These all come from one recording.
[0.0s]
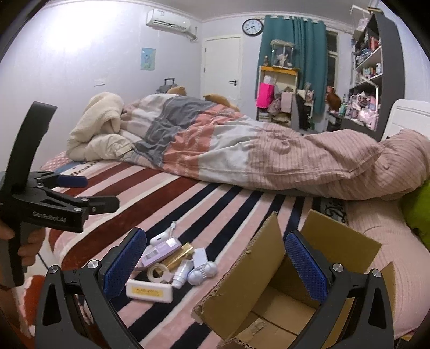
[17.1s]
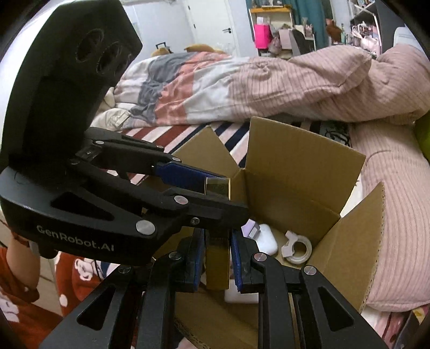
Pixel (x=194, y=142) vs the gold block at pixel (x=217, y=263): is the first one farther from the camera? yes
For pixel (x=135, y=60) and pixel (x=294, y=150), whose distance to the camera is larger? pixel (x=135, y=60)
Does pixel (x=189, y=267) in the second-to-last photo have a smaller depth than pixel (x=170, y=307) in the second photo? no
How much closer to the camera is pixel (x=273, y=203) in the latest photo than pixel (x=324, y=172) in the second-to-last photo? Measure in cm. 15.8 centimeters
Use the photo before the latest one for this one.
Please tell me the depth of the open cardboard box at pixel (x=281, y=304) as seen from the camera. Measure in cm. 21.5 centimeters
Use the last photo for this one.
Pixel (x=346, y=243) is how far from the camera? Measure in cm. 9.8 centimeters
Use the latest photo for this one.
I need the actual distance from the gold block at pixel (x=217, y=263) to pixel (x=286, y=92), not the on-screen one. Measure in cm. 40.4 centimeters
